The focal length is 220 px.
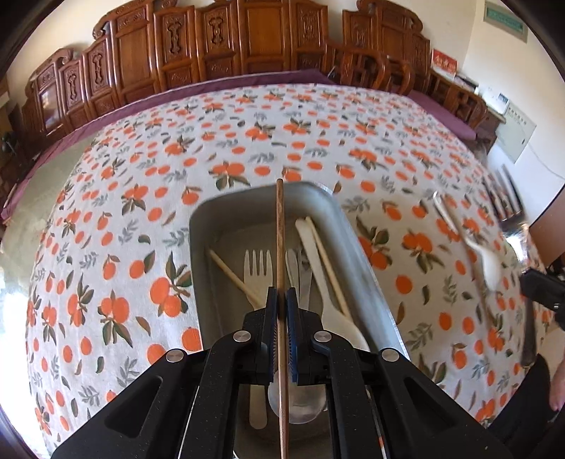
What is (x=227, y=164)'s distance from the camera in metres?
0.28

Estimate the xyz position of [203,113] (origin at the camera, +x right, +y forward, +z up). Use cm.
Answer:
(-16.5, 38.0, 26.7)

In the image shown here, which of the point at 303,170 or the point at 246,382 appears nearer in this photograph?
the point at 246,382

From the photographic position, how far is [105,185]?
265 millimetres

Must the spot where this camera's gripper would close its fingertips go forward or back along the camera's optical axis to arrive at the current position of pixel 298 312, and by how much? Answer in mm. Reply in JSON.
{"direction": "back", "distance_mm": 34}

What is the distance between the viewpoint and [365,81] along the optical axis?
0.65 m

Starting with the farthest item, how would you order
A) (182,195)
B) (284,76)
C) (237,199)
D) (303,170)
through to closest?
(284,76) > (303,170) > (182,195) > (237,199)

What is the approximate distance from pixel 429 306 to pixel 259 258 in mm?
181

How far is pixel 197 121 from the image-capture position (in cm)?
35.9

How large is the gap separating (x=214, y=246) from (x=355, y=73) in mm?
952

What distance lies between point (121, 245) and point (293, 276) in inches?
8.01

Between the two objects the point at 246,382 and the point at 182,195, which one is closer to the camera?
the point at 246,382

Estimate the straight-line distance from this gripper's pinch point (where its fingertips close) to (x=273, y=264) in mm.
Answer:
69

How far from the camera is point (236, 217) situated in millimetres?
201

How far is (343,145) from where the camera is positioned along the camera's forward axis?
31.9cm

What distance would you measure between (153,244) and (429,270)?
31.1 centimetres

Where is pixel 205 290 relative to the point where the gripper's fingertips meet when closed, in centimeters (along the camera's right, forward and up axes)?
(-5.9, 2.8, -0.4)

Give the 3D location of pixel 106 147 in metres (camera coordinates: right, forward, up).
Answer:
(-0.392, 0.333, 0.207)

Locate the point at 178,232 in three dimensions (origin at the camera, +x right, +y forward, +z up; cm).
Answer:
(-11.4, 21.9, 0.8)

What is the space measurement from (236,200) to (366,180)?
184 mm

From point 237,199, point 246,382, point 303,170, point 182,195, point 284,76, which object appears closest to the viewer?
point 246,382

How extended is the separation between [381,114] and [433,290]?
42.5 centimetres

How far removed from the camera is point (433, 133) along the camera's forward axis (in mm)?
404

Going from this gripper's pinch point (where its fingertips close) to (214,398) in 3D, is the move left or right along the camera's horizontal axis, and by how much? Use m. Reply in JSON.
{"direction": "left", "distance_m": 0.019}

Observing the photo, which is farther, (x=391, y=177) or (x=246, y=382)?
(x=391, y=177)

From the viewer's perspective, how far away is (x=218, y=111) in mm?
382

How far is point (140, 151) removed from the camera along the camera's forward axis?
310mm
